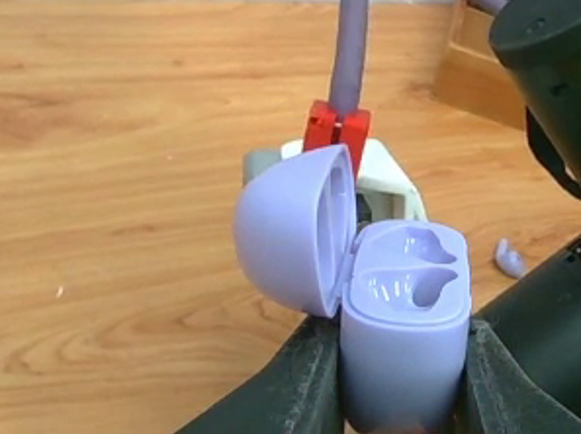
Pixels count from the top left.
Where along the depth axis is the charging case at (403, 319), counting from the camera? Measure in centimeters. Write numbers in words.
Eleven centimetres.
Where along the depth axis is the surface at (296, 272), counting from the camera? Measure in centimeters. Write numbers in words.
Twelve centimetres.
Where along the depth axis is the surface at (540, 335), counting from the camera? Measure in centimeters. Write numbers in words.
Twenty-one centimetres.
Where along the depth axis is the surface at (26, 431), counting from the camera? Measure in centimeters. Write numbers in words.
Thirty-two centimetres.
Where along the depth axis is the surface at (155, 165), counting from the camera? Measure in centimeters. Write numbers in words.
Forty-seven centimetres.
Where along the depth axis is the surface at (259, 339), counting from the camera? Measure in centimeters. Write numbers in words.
Thirty-eight centimetres.
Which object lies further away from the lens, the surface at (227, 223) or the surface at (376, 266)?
The surface at (227, 223).
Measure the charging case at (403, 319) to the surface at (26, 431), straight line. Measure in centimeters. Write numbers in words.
Twenty-five centimetres.
